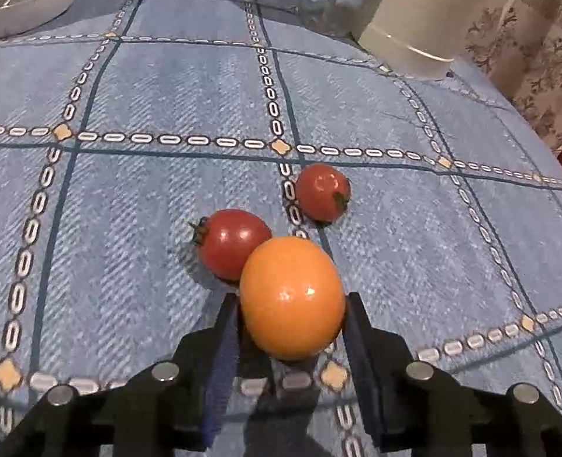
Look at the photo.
larger red tomato in view - Yes.
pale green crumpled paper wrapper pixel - Can't see any pale green crumpled paper wrapper.
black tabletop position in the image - No black tabletop in view.
blue checked tabletop position in the image - x=121, y=205
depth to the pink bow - Not found.
the smaller red tomato z-depth - 16.7 cm.
